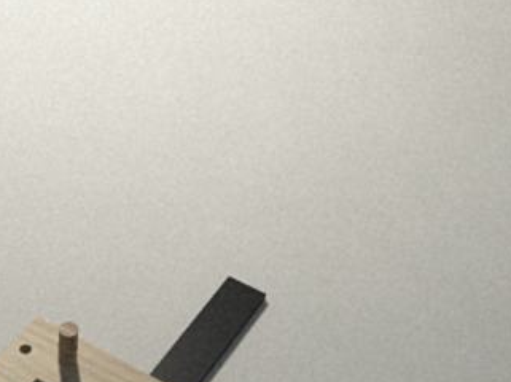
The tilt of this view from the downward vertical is 47°.
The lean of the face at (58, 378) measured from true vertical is 89°.
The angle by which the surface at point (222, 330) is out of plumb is 90°.
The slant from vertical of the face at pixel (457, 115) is 90°.
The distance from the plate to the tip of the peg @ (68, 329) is 2.3 cm.
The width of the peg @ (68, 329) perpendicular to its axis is 1.0 cm.
